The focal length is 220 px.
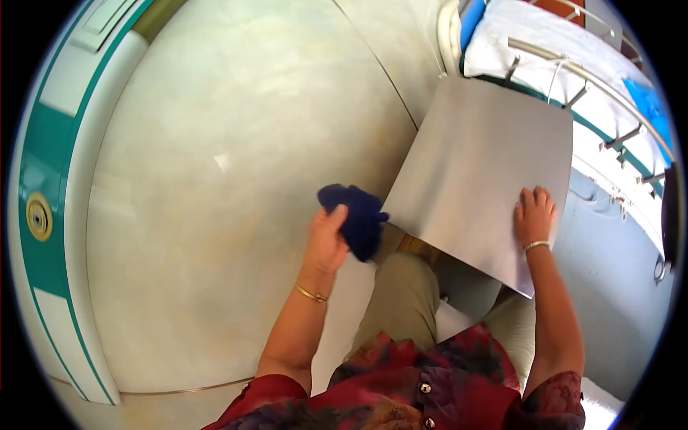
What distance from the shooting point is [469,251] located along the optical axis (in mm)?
844

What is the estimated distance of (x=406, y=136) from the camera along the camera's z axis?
2.164ft

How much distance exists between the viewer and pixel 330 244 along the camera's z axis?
315 millimetres

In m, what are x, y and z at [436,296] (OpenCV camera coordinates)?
(0.219, 0.190, 0.469)

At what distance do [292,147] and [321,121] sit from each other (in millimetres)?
87

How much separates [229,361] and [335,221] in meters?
0.544

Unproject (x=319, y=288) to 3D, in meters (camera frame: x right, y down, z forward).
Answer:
(-0.036, 0.107, 0.319)

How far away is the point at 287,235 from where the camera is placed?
487 mm

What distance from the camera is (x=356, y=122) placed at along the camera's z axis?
50.4 centimetres

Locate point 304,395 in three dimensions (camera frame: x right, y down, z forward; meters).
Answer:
(-0.057, 0.255, 0.236)

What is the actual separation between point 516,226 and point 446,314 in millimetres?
264

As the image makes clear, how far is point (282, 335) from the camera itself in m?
0.290

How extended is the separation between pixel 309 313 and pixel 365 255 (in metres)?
0.188

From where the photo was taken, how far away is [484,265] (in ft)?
2.720

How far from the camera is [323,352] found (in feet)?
2.710

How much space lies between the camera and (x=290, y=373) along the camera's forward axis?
25.7 centimetres
